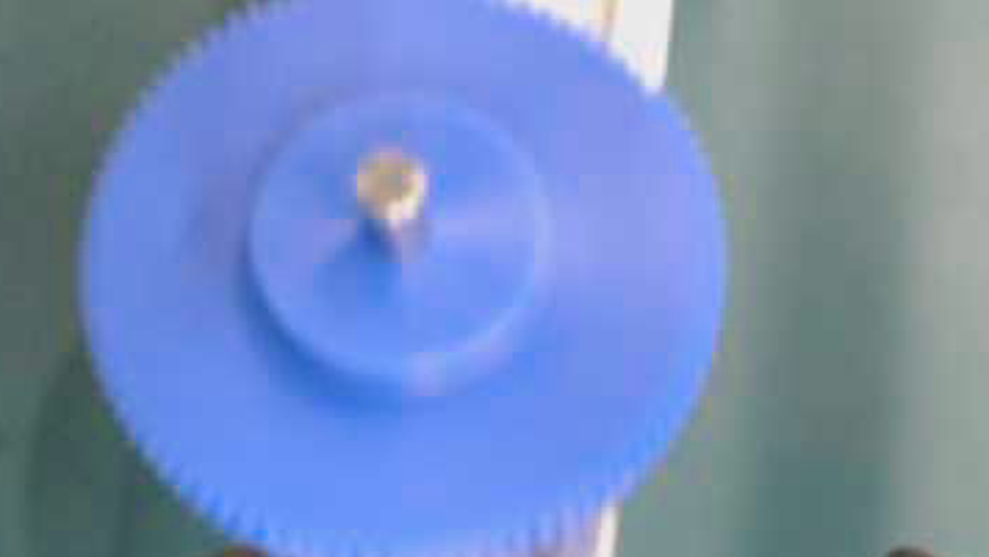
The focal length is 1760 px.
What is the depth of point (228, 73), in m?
0.332
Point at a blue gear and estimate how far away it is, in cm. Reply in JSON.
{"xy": [375, 411], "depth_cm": 31.5}
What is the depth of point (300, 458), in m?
0.314
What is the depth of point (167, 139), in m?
0.329
